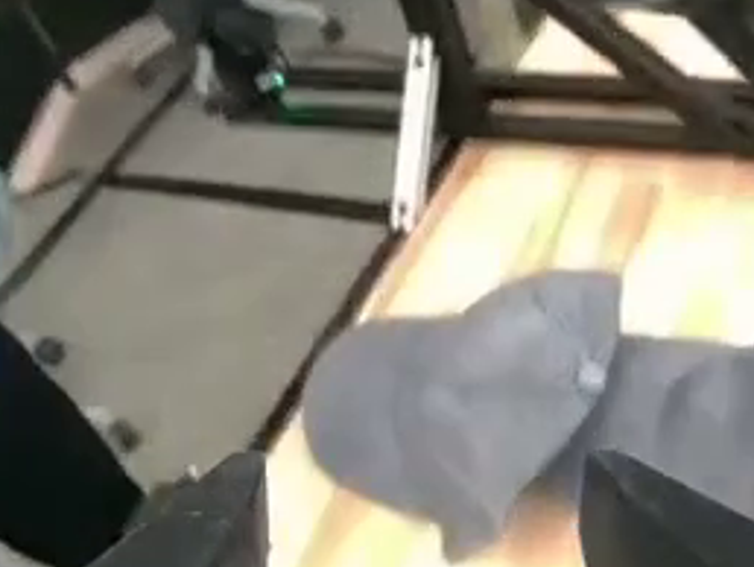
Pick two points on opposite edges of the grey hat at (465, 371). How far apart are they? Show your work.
True size ~ 18.1 cm
Edge pixels: (371, 499), (536, 276)
Apparent size = sqrt((536 - 371)**2 + (499 - 276)**2) = 277 px
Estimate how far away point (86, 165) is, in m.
2.77
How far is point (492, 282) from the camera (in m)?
0.73
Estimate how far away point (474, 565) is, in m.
0.58
